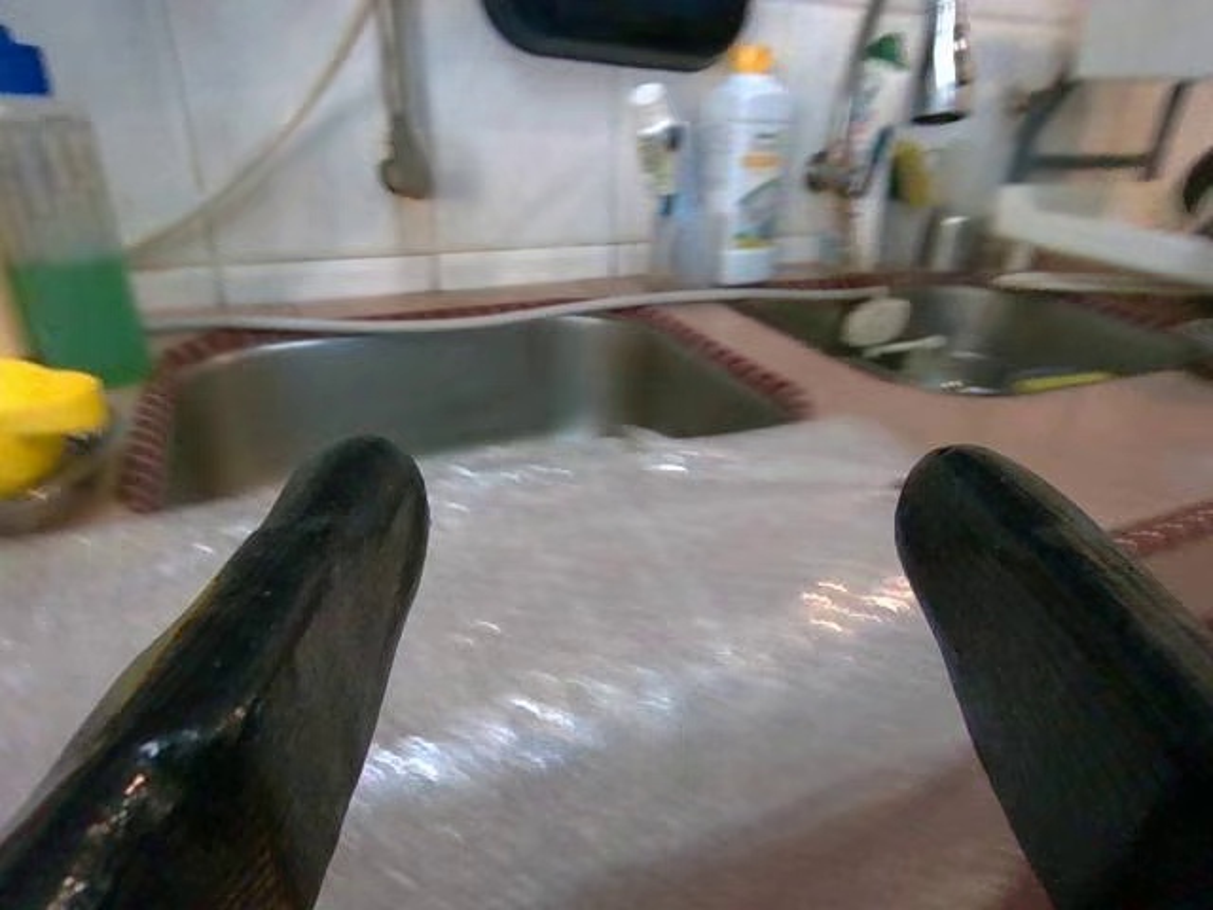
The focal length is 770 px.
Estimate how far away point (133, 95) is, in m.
0.58
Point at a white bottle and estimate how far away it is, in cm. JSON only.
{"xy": [747, 114], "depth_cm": 73.0}
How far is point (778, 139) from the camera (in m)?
0.76
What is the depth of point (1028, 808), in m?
0.07
